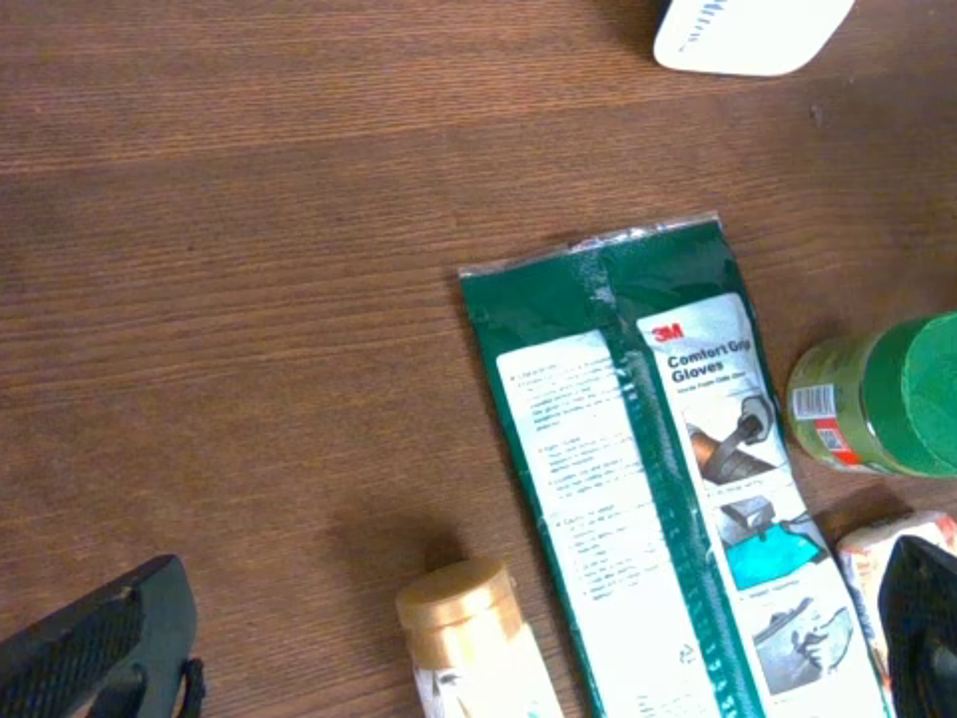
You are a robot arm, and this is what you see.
### In pixel coordinates, is x of the round green lid minus x of the jar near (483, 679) negative or positive?
Positive

### Cutting the photo along a vertical line between the round green lid and the jar, which half, right or left, would the jar end up in?
Left

